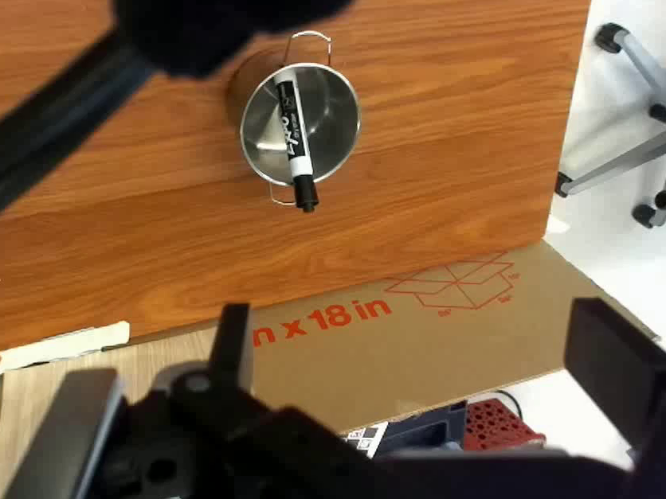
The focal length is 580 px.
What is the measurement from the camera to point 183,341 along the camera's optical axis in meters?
0.580

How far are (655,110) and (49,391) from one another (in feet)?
5.278

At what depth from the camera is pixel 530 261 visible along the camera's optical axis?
0.681 metres

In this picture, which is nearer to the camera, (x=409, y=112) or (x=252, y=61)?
(x=252, y=61)

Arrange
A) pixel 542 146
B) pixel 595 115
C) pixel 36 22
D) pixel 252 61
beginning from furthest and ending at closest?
1. pixel 595 115
2. pixel 542 146
3. pixel 252 61
4. pixel 36 22

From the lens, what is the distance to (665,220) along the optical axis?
1765mm

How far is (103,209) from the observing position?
1.639ft

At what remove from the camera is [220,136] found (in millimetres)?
500

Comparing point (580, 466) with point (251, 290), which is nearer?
point (580, 466)

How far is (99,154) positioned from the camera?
47.4 centimetres

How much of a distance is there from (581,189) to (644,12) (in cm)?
45.7

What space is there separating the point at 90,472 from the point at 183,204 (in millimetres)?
452

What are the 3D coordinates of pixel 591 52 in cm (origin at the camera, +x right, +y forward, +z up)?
(63.7, 147.3, 48.6)

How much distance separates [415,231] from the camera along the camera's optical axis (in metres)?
0.623

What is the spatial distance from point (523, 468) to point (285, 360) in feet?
1.619

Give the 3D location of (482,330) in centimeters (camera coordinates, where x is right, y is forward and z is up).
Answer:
(15.3, 60.5, -8.4)

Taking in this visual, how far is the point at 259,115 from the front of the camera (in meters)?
0.496

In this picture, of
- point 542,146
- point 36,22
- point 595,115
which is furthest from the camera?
point 595,115

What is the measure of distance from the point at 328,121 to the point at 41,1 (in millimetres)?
232

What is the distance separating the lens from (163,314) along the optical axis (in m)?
0.575

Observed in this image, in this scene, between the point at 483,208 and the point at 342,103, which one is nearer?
the point at 342,103

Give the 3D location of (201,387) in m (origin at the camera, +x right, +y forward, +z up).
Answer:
(-0.025, 0.112, -0.027)

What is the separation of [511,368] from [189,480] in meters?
0.509
